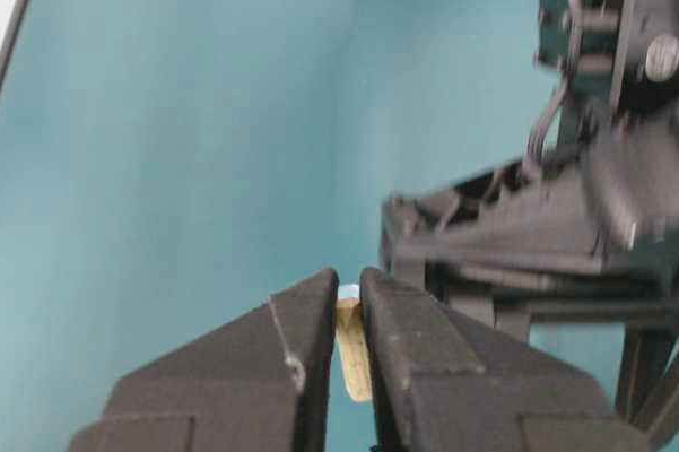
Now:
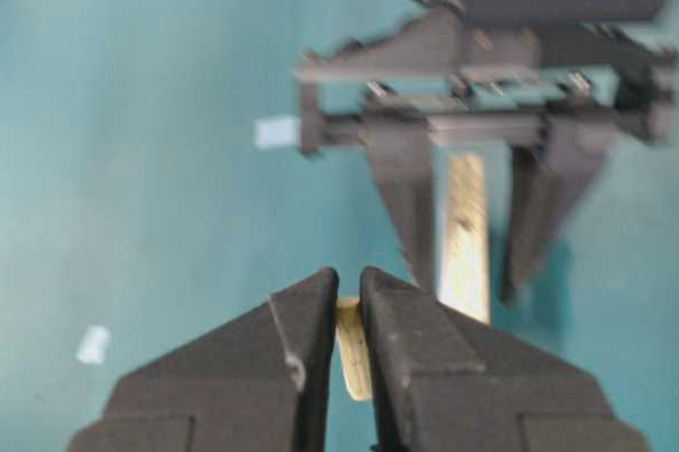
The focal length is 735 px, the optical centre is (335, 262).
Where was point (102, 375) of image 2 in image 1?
out of view
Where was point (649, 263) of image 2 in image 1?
out of view
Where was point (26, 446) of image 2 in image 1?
out of view
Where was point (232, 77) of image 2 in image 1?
[304, 229]
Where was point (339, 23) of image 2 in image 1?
[421, 171]
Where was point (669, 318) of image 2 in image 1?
out of view
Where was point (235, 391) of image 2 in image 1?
on the gripper
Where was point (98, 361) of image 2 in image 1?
out of view
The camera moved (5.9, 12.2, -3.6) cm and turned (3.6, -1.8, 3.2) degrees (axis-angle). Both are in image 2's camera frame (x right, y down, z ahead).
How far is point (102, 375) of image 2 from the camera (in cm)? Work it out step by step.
In image 1: out of view, so can't triangulate
Estimated depth ≈ 36.2 cm
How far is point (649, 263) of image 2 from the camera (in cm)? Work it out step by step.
In image 1: out of view, so can't triangulate
Estimated depth ≈ 36.5 cm
